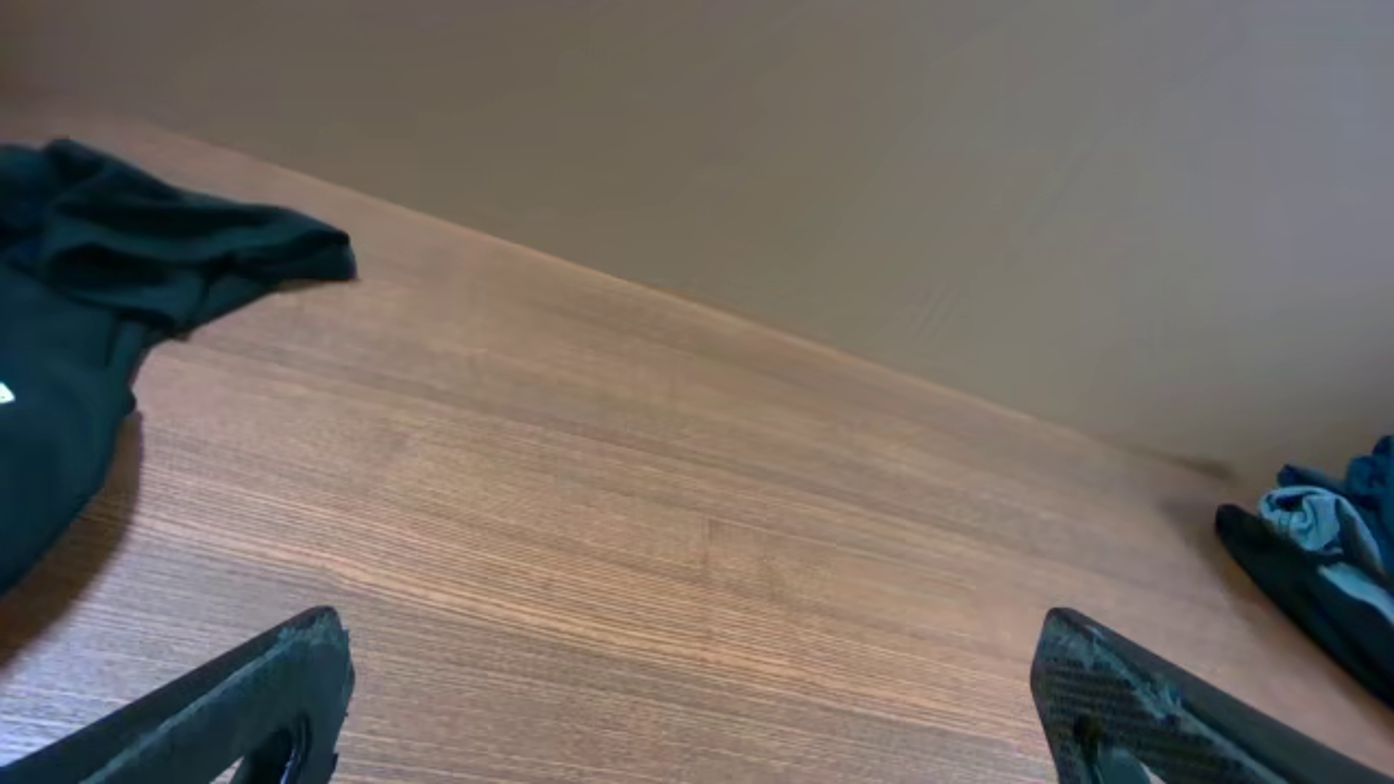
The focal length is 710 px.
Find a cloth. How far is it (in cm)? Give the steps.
Position in the image: (1310, 515)
Edges: (1318, 553), (1339, 496)
Apparent span = √((1339 - 1318)² + (553 - 496)²) = 61 px
Physical span ≈ 4.6 cm
Depth = focal length · physical span / apparent span = 710 · 4.6 / 61 = 53.5 cm
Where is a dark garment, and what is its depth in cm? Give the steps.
Position in the image: (1318, 589)
Edges: (1293, 621), (1345, 565)
Apparent span = √((1345 - 1293)² + (621 - 565)²) = 76 px
Physical span ≈ 5.8 cm
Depth = focal length · physical span / apparent span = 710 · 5.8 / 76 = 54.2 cm
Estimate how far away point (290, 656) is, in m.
0.082
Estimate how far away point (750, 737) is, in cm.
28.5
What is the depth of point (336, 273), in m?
0.452
